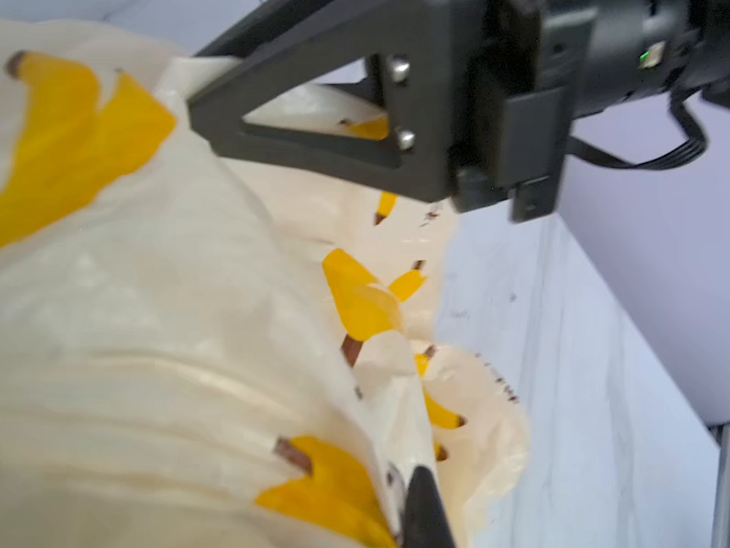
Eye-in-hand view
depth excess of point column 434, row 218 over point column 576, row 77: 80mm.
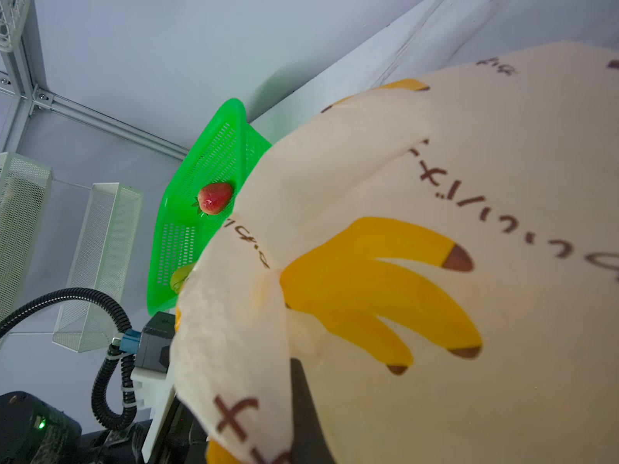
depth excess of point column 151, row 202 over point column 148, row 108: 133mm.
